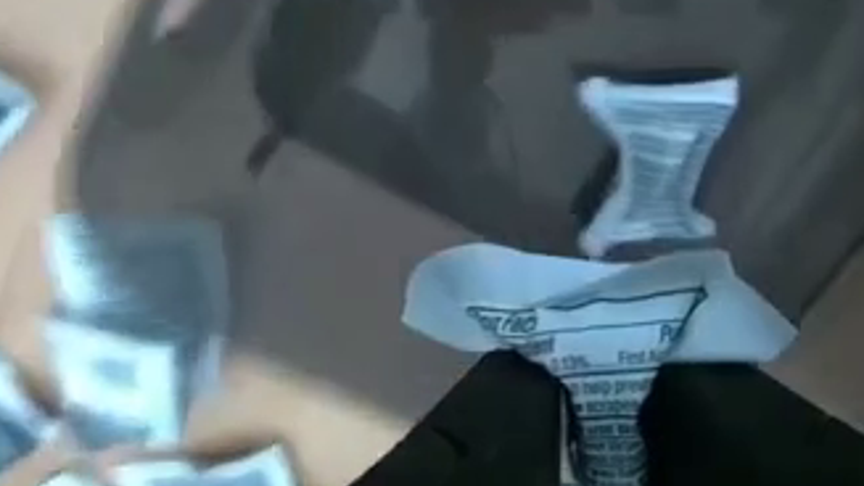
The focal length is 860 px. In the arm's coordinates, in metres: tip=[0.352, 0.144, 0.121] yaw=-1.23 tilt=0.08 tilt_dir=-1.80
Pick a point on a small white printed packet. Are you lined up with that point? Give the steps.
Small white printed packet: pixel (590, 315)
Spot straight below the gripper: (591, 340)
Gap right in the picture ≈ -0.003 m
Gap up in the picture ≈ 0.013 m
Picture right, in the arm's axes = (cos(yaw), sin(yaw)) = (cos(-1.23), sin(-1.23)) = (0.334, -0.942)
Picture up, in the arm's axes = (-sin(yaw), cos(yaw)) = (0.942, 0.334)
Move = gap right × picture right + gap up × picture up = -0.003 × (0.334, -0.942) + 0.013 × (0.942, 0.334) = (0.011, 0.007) m
Goal = tip + move = (0.352, 0.144) + (0.011, 0.007) = (0.363, 0.151) m
Distance to move = √(0.011² + 0.007²) = 0.013 m
Lined up (within 0.02 m)? 0.013 < 0.02, so yes
